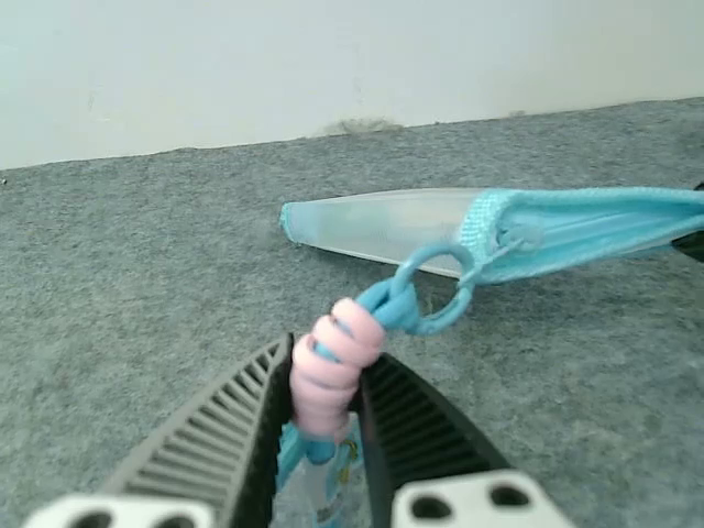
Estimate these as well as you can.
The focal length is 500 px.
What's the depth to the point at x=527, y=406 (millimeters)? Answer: approx. 242 millimeters
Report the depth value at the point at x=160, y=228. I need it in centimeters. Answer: approx. 38.3 centimeters
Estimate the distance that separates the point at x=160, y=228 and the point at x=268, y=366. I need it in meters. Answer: approx. 0.304 meters
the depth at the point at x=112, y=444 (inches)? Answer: approx. 9.5 inches
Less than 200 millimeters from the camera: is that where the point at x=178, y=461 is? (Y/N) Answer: Y
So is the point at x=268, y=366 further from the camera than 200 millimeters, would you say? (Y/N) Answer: N
